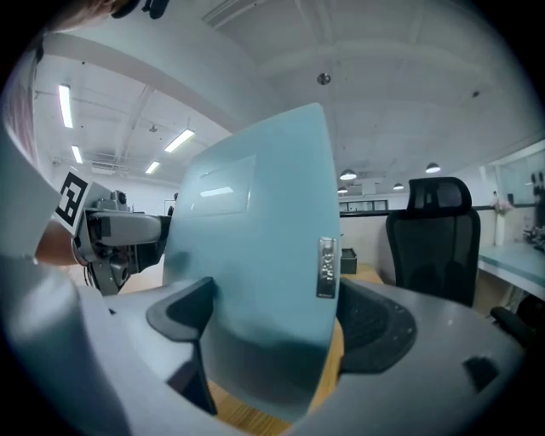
How far is point column 220, row 100 from me, looking through this camera? Use cm. Digits only.
104.6
What is the distance between the camera and point column 360, row 231? Use cm. Digits only.
55.6
Can you tell me whether point column 179, row 113 or point column 203, row 274 is closer to the camera?
point column 203, row 274
Does the camera see point column 301, row 263 from a shorter distance than point column 174, row 161? True or false?
True
Point column 209, row 247 is how far from the camera? Use cm. Digits only.
10.0
Give me the direct distance from point column 360, row 231 to point column 179, row 113. Use cm. Digits only.
406.6
